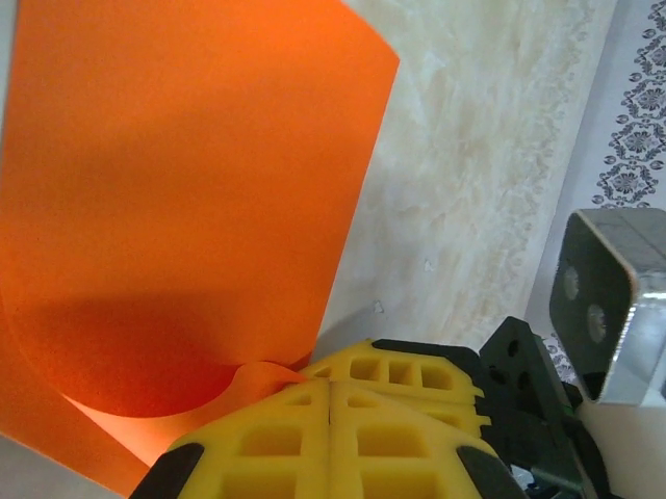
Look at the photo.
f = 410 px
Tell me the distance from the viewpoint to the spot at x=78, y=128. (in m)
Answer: around 0.072m
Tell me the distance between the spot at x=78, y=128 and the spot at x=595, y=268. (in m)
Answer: around 0.120m
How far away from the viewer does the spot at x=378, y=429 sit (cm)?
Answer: around 7.2cm
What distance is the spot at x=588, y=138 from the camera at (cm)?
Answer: around 60.5cm
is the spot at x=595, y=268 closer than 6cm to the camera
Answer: no
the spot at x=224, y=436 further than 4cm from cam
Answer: yes
